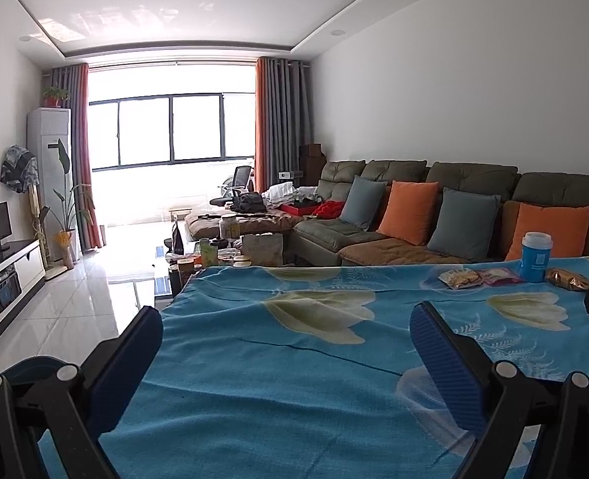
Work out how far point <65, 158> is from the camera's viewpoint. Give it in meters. 2.37 meters
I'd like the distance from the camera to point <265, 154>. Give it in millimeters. 3566 millimeters
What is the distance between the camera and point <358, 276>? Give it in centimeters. 44 centimeters
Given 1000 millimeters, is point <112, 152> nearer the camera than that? No
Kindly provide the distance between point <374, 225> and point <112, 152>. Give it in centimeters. 354 centimeters
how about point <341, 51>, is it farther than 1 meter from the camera Yes
